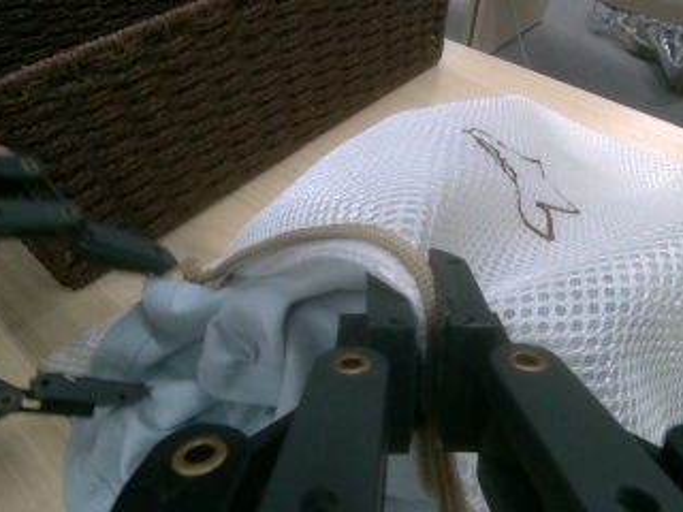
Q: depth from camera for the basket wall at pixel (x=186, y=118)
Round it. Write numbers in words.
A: Eleven inches.
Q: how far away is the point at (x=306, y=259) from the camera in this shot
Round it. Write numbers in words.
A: Five inches.
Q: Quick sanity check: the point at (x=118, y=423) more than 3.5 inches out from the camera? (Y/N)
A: Y.
